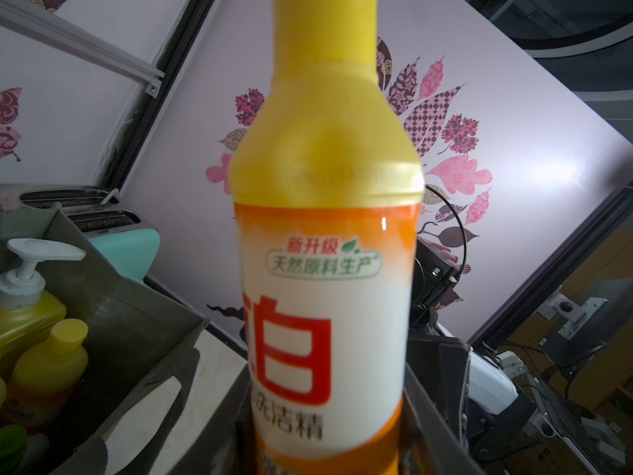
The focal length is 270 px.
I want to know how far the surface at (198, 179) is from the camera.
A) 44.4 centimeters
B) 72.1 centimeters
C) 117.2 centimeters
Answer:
B) 72.1 centimeters
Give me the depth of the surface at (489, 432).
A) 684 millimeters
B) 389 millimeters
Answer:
B) 389 millimeters
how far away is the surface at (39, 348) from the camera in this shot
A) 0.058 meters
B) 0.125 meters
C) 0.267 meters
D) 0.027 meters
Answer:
C) 0.267 meters
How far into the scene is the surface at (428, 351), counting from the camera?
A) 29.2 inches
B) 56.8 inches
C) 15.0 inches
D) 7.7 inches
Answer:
D) 7.7 inches
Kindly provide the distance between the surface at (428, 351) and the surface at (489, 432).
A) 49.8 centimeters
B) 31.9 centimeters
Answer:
B) 31.9 centimeters
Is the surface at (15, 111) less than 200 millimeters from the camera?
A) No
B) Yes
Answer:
A) No
